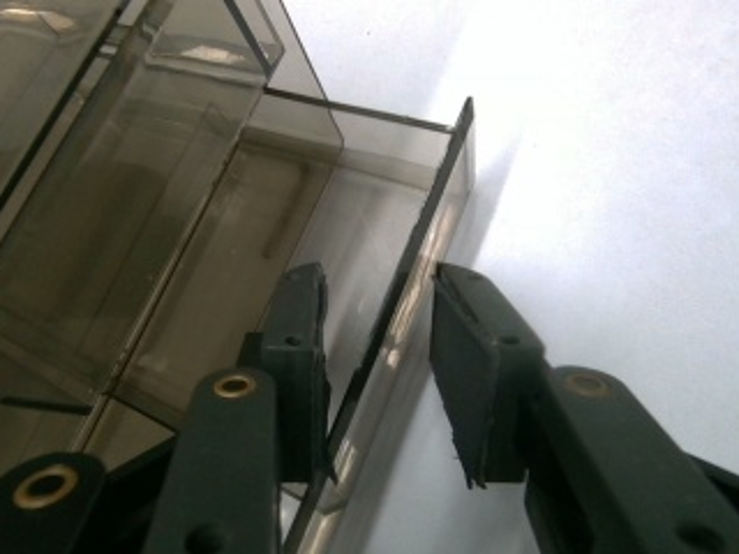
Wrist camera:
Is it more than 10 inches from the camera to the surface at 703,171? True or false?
false
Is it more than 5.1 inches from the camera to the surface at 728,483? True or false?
false
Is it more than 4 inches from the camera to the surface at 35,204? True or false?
false
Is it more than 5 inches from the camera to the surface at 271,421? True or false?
false
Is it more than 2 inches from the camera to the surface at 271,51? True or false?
true
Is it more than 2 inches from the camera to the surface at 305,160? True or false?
true
